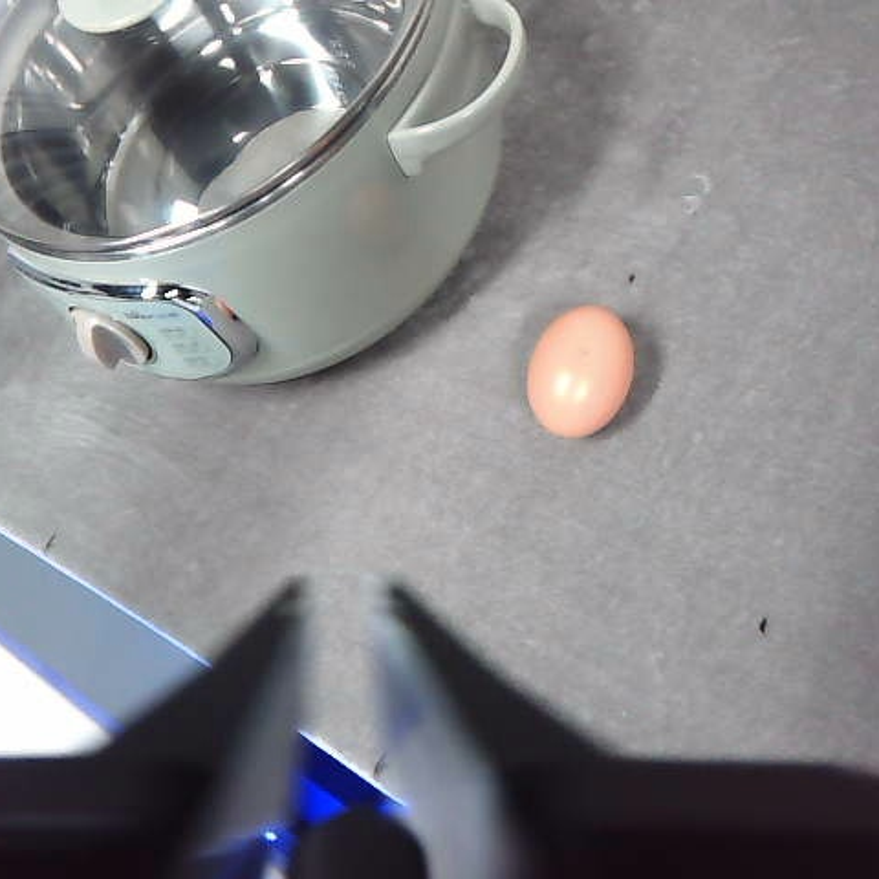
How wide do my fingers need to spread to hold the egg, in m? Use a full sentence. The egg measures 0.045 m across.
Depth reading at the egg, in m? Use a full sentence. The egg is at a depth of 0.346 m.
